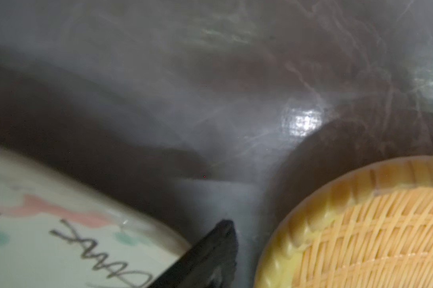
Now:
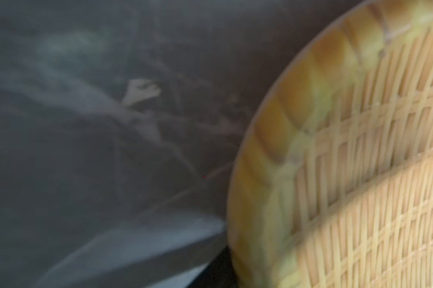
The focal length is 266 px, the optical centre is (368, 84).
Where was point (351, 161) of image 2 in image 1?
moved
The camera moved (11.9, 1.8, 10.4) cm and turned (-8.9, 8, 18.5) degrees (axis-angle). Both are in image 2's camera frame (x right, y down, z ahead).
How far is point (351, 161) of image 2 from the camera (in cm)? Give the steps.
Match in image 1: it moved, so can't triangulate
Depth by eye ~ 8.7 cm
